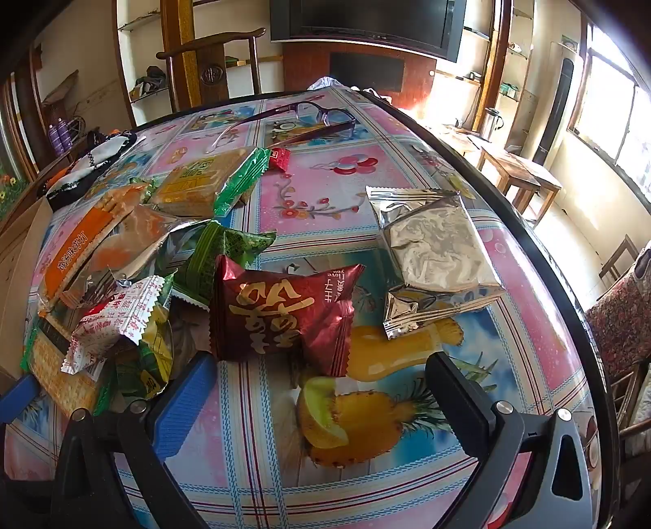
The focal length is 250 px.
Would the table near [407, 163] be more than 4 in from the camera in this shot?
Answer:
yes
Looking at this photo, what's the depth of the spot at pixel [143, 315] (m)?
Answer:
about 0.082 m
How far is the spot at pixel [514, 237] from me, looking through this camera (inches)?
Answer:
about 6.5 in
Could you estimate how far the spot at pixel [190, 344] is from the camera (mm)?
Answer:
about 118 mm
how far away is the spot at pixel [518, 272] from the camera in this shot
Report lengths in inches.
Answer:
about 5.4 in
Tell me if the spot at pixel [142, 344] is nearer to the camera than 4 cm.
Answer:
no
